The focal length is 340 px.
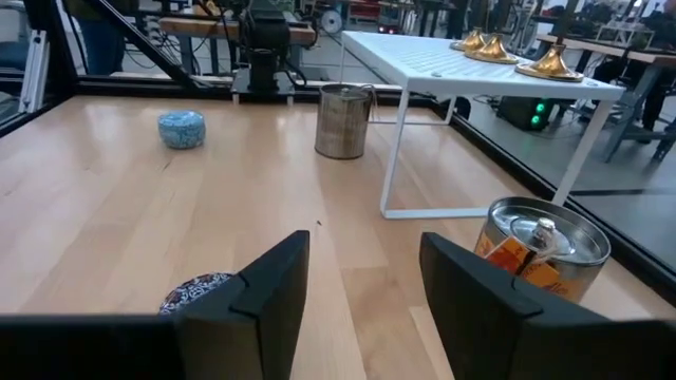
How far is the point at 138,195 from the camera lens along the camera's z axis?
0.370 m

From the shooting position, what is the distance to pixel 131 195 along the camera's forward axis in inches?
14.54

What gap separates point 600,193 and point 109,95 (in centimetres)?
287.7

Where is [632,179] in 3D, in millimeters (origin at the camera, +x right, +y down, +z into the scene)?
(2301, -75, 2630)

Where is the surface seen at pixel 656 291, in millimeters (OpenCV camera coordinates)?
(294, 94, 312)

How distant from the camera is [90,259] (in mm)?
285

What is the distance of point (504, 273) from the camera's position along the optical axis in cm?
7.6

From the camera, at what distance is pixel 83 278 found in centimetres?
26.7

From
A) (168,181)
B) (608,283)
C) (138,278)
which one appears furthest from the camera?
(168,181)

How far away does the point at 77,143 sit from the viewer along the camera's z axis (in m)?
0.466

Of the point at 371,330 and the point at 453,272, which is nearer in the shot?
the point at 453,272

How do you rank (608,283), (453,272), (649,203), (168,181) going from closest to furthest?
(453,272) → (608,283) → (168,181) → (649,203)

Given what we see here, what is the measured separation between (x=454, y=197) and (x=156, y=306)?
341 mm

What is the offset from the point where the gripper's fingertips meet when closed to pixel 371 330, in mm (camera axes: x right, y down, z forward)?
(15, 85, 140)

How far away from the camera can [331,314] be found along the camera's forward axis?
25.9 centimetres

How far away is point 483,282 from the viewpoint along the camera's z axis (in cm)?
7.1

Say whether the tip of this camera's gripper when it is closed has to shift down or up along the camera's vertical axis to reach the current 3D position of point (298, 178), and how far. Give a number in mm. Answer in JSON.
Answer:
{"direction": "up", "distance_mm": 32}

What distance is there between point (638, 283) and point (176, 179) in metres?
0.494

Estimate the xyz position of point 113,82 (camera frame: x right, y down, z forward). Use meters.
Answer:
(-0.428, -0.206, 0.653)

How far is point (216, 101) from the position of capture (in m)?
0.667

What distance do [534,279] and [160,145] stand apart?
1.560ft

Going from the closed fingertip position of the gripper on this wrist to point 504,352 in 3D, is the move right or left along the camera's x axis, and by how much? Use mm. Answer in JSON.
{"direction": "right", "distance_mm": 21}

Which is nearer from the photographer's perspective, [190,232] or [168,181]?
[190,232]

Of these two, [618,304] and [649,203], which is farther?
[649,203]

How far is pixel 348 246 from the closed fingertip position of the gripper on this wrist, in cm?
22.3

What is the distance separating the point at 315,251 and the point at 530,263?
179mm

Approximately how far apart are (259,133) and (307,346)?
1.276ft
